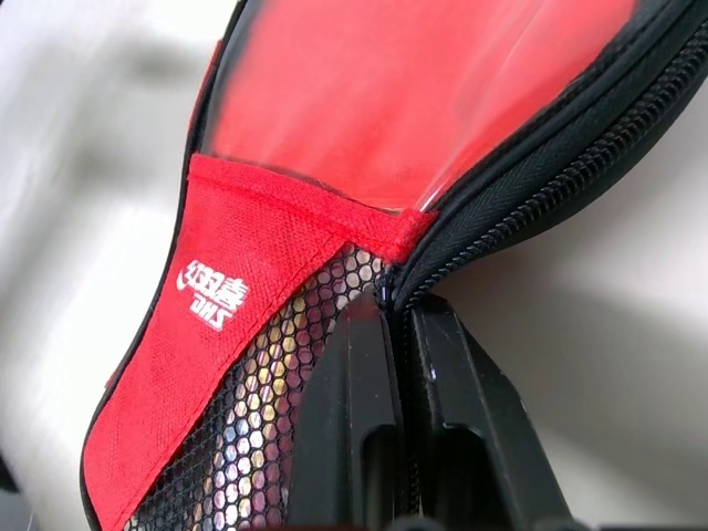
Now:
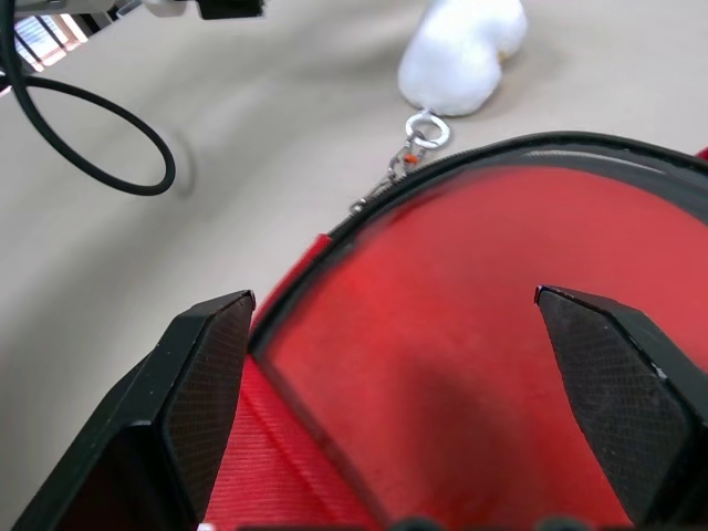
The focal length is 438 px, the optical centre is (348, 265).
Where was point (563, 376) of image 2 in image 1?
on the gripper
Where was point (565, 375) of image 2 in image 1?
on the gripper
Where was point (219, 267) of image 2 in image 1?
[167, 130]
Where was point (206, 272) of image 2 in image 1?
[158, 140]
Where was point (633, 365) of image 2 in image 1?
on the gripper
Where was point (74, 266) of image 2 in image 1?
[53, 191]
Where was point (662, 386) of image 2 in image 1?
on the gripper
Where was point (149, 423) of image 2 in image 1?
on the gripper
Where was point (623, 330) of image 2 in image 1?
on the gripper
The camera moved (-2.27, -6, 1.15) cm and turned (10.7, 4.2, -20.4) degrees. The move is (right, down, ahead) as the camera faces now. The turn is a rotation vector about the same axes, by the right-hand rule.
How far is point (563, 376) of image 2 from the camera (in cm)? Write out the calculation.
Match in image 1: it moves with the camera, so can't triangulate
Estimated depth ~ 9.3 cm
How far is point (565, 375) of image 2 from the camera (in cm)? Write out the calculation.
Match in image 1: it moves with the camera, so can't triangulate
Estimated depth ~ 9.3 cm
